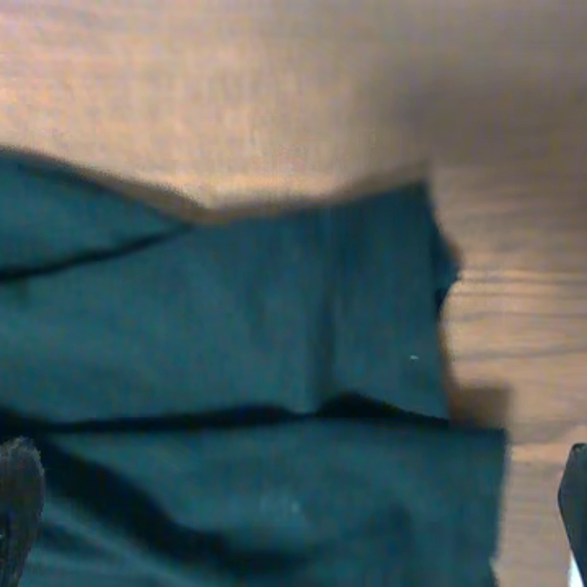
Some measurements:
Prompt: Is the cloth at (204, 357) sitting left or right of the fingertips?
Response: left

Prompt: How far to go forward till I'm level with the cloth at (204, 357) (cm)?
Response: about 14.0cm

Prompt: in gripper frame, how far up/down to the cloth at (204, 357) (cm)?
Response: down: 6.0cm

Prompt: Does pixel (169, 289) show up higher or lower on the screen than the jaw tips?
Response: higher

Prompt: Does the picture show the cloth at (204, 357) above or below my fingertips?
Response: above

